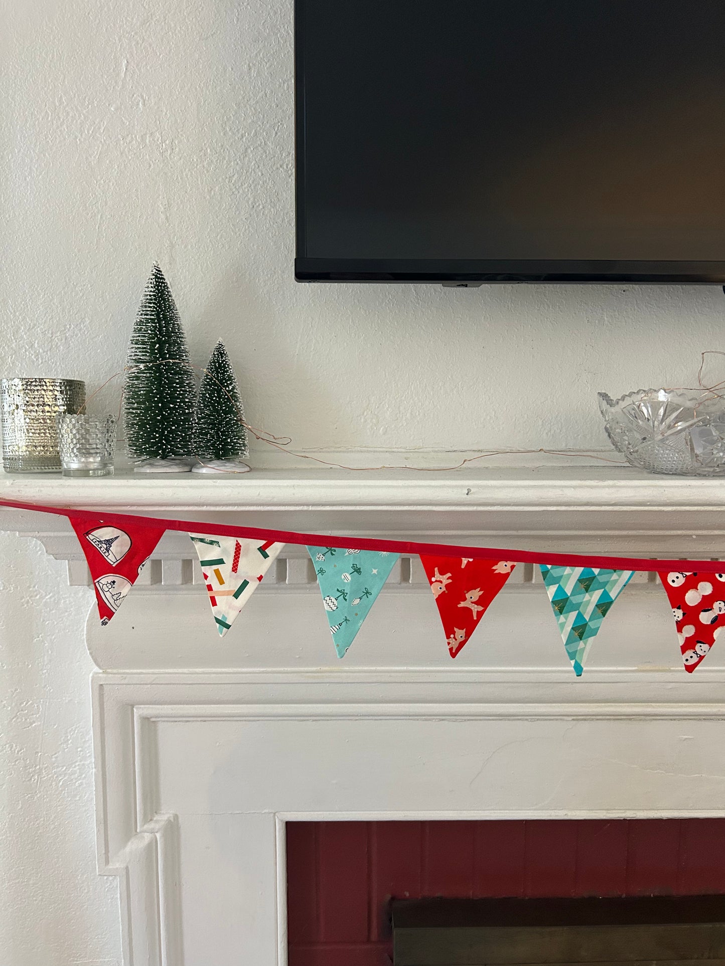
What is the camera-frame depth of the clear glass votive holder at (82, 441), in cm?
73.9
